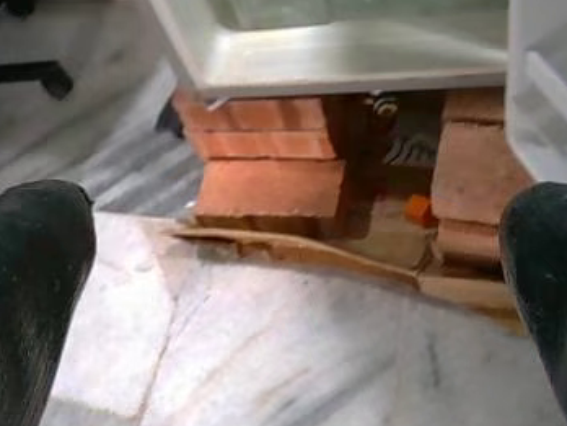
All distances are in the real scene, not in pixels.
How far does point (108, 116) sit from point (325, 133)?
469mm

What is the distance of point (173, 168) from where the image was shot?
1.051 metres

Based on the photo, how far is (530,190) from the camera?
106 mm

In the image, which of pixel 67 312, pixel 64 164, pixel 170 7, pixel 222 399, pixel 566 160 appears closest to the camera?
pixel 67 312

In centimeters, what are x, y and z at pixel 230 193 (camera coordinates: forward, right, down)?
(91.7, -7.3, -2.8)

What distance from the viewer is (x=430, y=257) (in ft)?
2.787

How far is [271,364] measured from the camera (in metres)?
0.852

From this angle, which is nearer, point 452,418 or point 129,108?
point 452,418

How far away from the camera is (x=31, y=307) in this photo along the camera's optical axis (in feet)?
0.255

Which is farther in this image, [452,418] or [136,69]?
[136,69]

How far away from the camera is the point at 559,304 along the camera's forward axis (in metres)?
0.085

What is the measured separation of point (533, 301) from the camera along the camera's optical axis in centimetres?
9.2

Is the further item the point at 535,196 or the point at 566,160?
the point at 566,160

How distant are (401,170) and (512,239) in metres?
0.839

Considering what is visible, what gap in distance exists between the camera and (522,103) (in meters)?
0.546

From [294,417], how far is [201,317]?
7.33 inches

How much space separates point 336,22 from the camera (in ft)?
2.563

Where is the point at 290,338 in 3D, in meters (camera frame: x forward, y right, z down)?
(0.862, 0.009, 0.160)

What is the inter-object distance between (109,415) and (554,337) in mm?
864

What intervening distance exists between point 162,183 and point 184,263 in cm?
15.6

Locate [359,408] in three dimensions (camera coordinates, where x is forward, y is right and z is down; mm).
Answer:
(801, 89, 230)

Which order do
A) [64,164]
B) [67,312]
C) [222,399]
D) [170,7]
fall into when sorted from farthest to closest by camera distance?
[64,164], [222,399], [170,7], [67,312]
